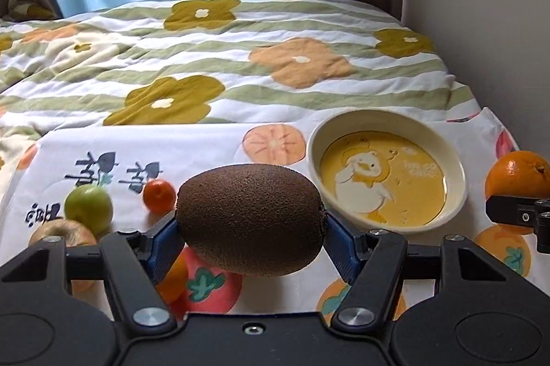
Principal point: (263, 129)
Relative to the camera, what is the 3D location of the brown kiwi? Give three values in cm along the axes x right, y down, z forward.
(0.0, 2.9, 12.3)
